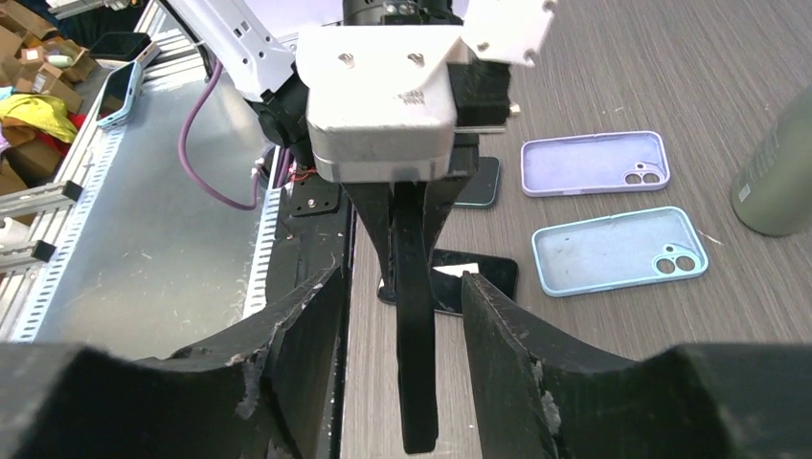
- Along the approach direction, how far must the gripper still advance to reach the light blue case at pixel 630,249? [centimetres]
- 16.7 centimetres
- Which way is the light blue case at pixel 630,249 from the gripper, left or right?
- Right
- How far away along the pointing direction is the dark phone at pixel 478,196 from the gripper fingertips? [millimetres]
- 258 millimetres
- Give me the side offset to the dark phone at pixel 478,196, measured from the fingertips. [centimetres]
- 8.4 centimetres to the right
